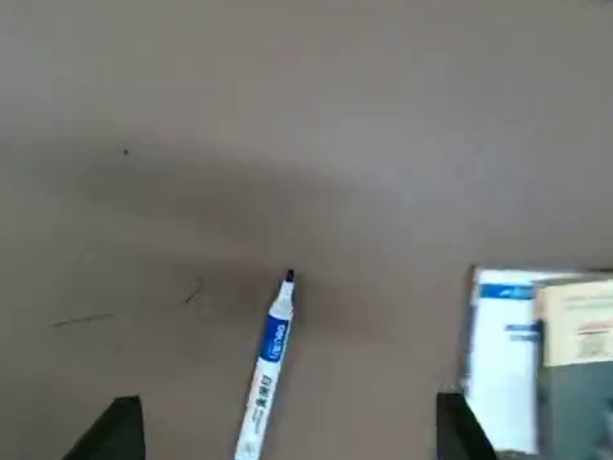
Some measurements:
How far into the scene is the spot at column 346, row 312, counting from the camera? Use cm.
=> 32
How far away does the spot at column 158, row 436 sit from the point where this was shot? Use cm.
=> 33
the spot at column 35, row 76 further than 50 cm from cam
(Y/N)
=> N
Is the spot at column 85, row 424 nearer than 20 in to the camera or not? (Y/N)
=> Y
